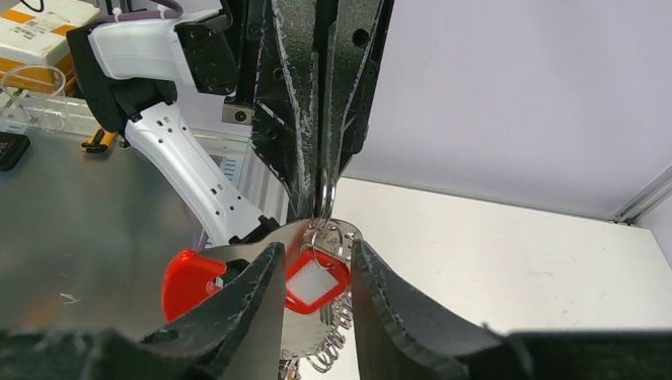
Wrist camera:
For the spot at x=23, y=191 versus the spot at x=667, y=244, closer to the camera is the spot at x=23, y=191.
Looking through the camera, the spot at x=317, y=81 is about 0.193 m away.
The spot at x=391, y=228 appears at a camera distance of 0.759 m.
The spot at x=21, y=54 sits 1.018 m from the camera.
